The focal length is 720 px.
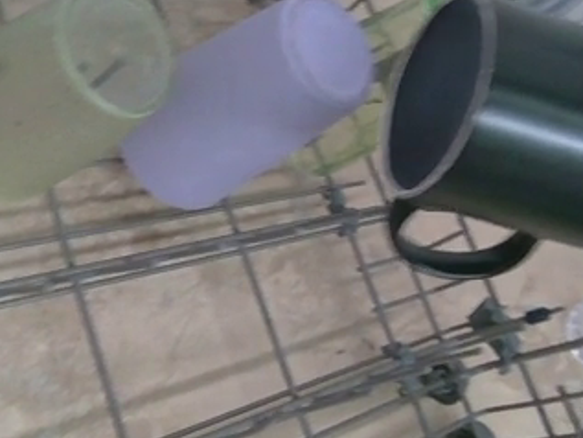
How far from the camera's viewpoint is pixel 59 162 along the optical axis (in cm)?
31.1

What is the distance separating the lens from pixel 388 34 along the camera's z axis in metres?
0.40

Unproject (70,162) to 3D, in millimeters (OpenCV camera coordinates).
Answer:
(-99, -25, 314)

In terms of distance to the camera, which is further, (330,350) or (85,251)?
(330,350)

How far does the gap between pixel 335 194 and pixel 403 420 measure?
0.16m

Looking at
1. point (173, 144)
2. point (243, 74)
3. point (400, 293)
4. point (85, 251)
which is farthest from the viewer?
point (400, 293)

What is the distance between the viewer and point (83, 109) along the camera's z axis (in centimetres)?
27.3

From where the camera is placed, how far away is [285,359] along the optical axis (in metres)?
0.47

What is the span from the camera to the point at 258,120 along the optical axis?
0.34m

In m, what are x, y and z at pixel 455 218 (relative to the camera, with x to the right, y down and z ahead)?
(0.135, -0.001, 0.616)

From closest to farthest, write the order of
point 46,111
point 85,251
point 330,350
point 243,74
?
1. point 46,111
2. point 243,74
3. point 85,251
4. point 330,350

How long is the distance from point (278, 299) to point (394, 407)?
0.350ft

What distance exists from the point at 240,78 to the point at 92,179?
0.14 metres

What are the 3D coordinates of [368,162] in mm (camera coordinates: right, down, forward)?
(60, -45, 577)

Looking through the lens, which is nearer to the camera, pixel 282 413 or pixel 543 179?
pixel 543 179

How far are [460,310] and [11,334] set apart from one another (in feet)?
1.15

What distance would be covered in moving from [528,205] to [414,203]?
0.04m

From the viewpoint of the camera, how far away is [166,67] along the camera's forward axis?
299mm

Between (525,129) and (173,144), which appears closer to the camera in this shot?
(525,129)

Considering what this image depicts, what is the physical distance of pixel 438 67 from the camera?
280 mm

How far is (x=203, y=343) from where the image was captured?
43.5cm

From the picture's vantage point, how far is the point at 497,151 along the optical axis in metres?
0.24

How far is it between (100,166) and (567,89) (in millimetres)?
288
